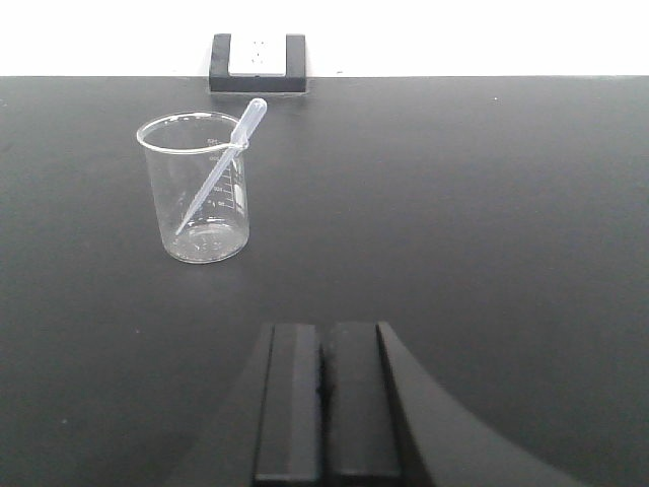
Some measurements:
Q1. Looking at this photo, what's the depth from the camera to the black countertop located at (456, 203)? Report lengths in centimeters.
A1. Roughly 48.1 centimeters from the viewpoint.

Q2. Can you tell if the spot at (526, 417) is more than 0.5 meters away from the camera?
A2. no

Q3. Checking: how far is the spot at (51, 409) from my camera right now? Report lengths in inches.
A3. 11.1 inches.

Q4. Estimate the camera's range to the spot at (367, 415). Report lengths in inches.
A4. Maybe 3.4 inches.

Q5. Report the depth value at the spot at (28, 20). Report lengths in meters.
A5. That's 0.790 meters.

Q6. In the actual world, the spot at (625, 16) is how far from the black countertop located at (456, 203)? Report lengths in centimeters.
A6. They're about 57.9 centimeters apart.

